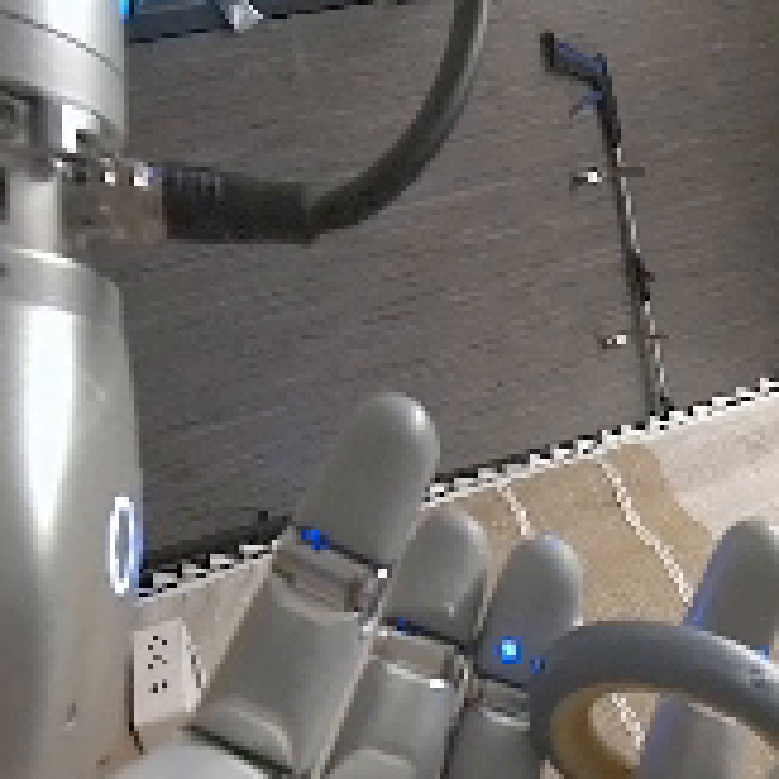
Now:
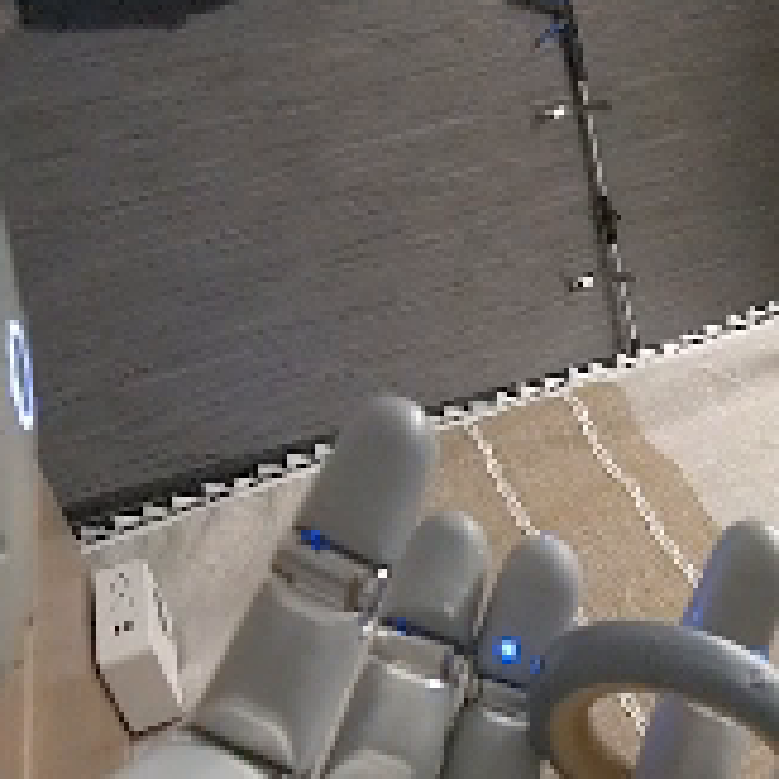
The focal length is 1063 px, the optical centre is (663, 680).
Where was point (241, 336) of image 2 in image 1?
[280, 392]
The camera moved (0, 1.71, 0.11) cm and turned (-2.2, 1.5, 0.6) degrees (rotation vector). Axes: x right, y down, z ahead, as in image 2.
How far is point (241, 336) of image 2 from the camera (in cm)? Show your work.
In image 1: (280, 392)
Lens distortion: small, but non-square pixels can throw off triangulation
Depth by eye ≈ 198.5 cm
